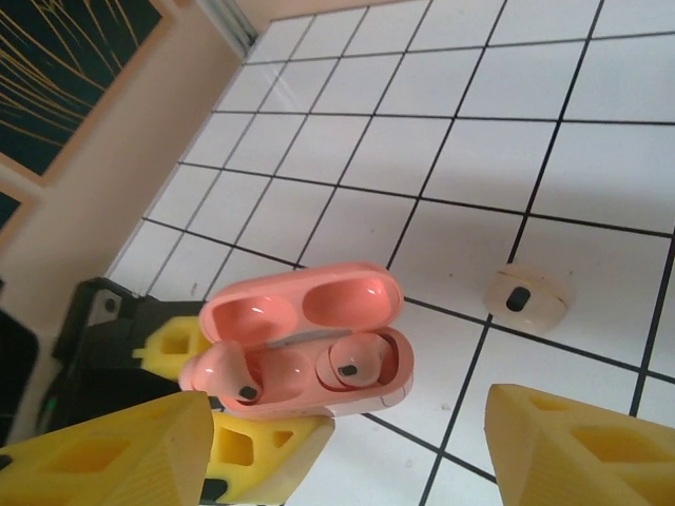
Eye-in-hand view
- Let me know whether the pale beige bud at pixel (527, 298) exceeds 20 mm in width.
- Yes.
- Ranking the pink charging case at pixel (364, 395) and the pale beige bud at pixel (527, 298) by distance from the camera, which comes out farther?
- The pale beige bud.
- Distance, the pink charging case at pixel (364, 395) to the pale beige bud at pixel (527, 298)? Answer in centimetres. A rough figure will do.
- Around 21 cm.
